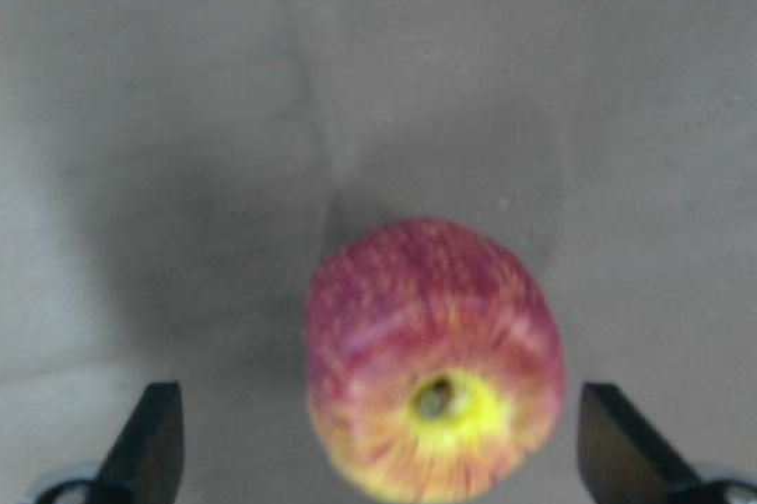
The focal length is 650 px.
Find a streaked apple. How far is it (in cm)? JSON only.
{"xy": [435, 363], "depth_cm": 14.4}
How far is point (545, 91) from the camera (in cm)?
18.8
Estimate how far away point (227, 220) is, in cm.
20.0
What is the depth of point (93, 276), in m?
0.206
